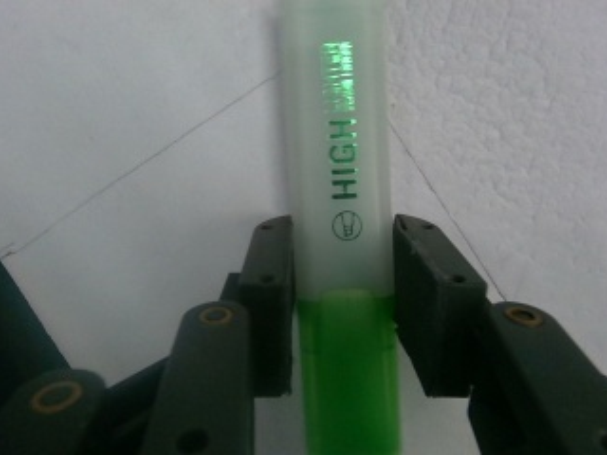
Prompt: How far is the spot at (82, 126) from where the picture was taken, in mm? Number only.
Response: 111

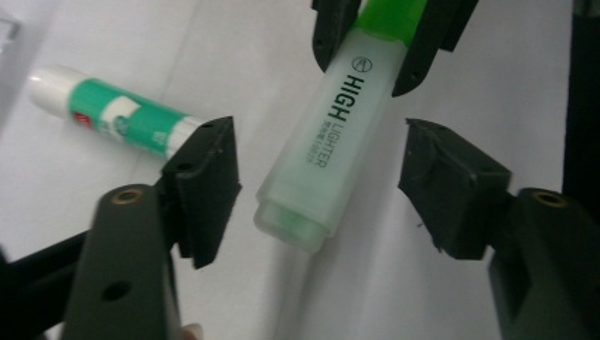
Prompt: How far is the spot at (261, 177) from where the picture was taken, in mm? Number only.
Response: 152

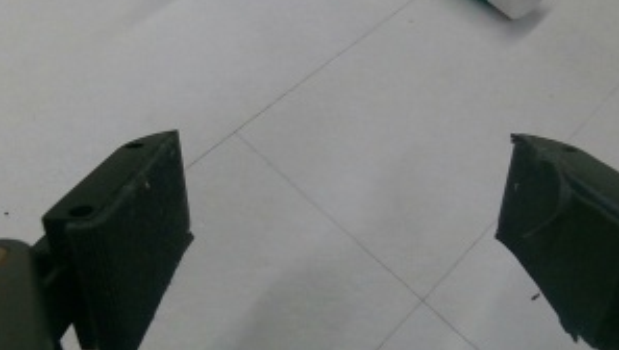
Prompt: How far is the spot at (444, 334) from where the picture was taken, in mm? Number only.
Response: 133

